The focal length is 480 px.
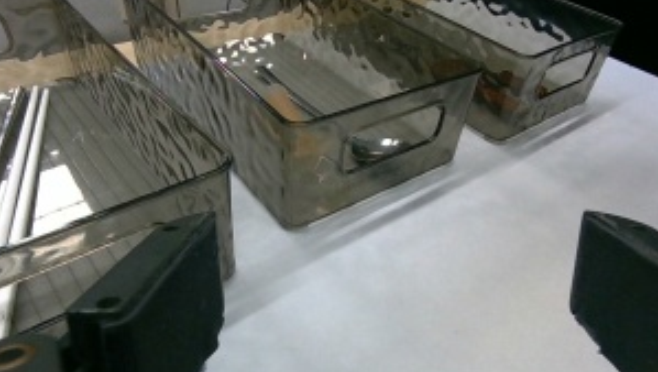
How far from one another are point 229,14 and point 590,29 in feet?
1.113

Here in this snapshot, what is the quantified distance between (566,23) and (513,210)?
0.237 meters

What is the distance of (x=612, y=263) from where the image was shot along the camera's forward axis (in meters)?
0.083

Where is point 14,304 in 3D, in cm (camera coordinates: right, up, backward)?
(-15.1, -5.8, -23.7)

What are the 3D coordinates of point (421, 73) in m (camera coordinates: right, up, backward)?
(0.070, 0.085, -0.361)

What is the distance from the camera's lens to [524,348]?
23.6 centimetres

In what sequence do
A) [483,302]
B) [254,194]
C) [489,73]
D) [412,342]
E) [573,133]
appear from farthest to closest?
1. [573,133]
2. [489,73]
3. [254,194]
4. [483,302]
5. [412,342]

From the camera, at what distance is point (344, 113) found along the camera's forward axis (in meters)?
0.254

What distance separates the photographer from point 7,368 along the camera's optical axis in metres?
0.056

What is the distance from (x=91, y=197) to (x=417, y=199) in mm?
205

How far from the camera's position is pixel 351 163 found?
285mm

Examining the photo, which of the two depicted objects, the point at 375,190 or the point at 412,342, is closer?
the point at 412,342

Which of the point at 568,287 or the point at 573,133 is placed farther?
the point at 573,133

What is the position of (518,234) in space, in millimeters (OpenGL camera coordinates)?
(124, -32, -303)

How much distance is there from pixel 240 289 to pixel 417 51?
0.218 m

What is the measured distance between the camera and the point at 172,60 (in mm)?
352

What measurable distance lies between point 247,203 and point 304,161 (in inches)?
2.58

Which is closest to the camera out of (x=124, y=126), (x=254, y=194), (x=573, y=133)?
(x=254, y=194)

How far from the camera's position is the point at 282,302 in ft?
0.819

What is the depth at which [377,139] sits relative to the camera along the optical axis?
32.2cm

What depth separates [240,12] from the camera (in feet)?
1.565

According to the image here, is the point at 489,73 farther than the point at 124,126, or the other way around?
the point at 489,73
